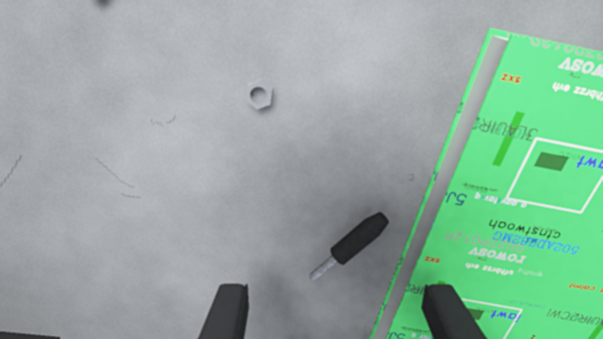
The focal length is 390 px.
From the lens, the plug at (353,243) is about 0.172 metres away.
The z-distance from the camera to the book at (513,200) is 0.148 metres.
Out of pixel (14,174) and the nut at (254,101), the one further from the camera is pixel (14,174).
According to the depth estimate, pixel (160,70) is 0.150 metres from the camera.
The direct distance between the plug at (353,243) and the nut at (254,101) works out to 0.074 metres.
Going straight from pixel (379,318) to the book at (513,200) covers 0.094 metres.
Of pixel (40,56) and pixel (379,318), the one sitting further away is pixel (379,318).
